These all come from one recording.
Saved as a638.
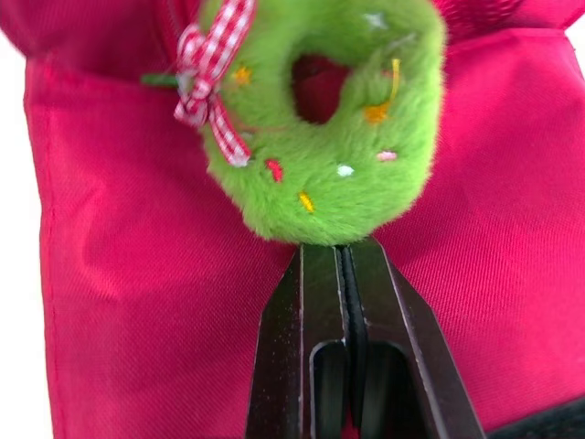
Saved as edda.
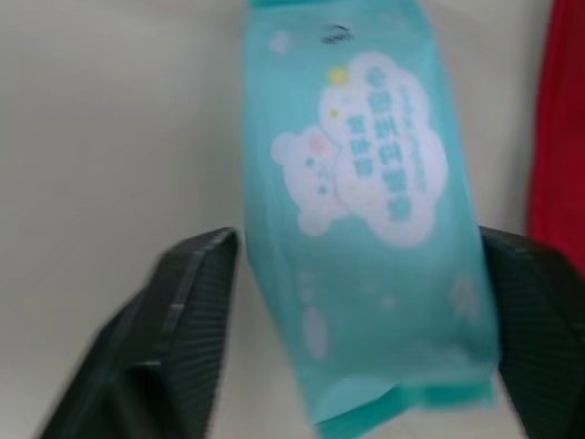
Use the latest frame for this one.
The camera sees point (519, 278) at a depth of 7.6 cm.
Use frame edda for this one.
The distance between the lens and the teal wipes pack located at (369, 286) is 8.1 cm.
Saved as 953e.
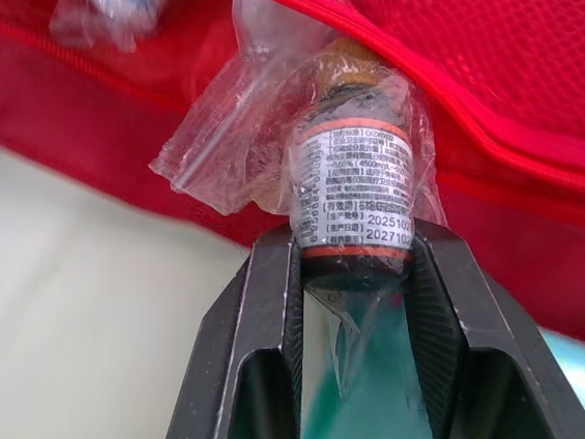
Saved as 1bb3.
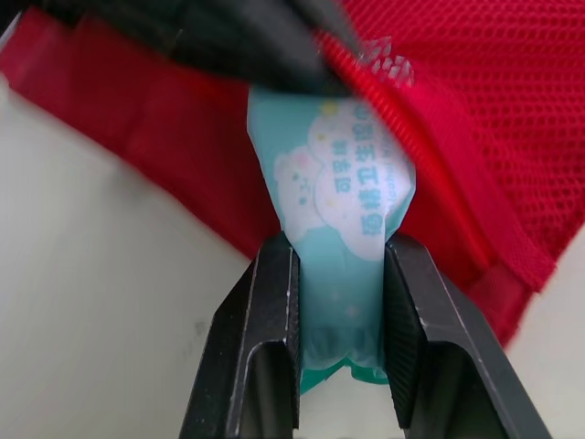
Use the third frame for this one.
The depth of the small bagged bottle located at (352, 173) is 7.7 cm.
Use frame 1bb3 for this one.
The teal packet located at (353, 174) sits 7.2 cm from the camera.
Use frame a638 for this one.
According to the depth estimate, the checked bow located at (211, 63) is 8.0 cm from the camera.
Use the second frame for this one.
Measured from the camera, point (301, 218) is 8.4 cm away.
